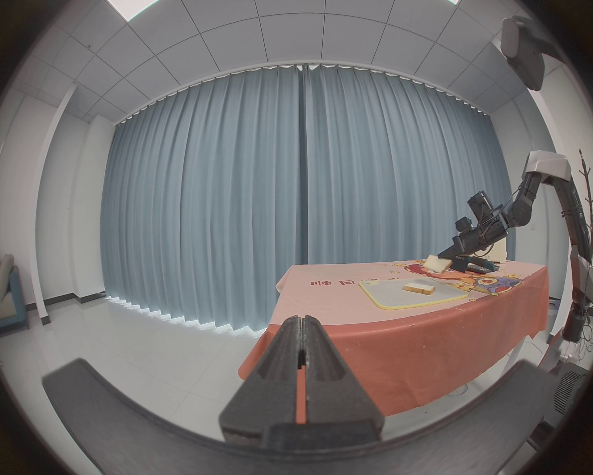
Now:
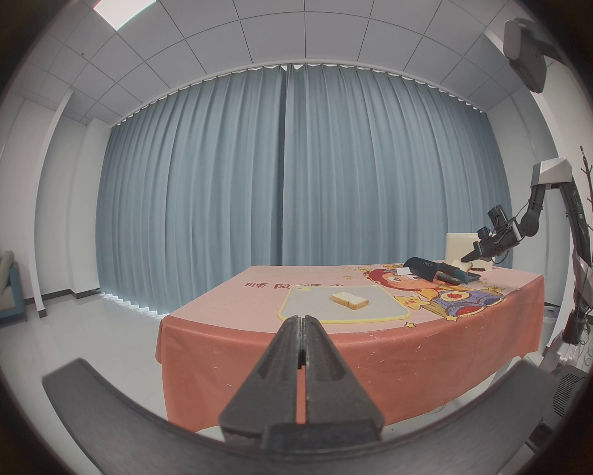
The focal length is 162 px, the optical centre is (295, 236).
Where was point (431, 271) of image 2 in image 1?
[464, 263]
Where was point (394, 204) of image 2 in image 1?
[410, 203]
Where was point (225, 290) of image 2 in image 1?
[297, 290]
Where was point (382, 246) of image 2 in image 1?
[400, 244]
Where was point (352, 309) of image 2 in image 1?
[427, 294]
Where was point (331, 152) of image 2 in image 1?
[352, 153]
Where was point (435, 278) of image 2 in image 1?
[467, 269]
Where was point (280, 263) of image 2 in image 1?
[307, 261]
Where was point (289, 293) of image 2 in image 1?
[364, 288]
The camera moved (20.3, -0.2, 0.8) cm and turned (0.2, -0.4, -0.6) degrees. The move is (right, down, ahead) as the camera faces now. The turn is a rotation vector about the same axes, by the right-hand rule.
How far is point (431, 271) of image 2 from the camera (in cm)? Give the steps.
In image 1: (464, 263)
Lens distortion: too large to triangulate
Depth by eye ≈ 42.1 cm
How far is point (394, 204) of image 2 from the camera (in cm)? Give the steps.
In image 1: (410, 203)
Lens distortion: too large to triangulate
Depth by eye ≈ 125.7 cm
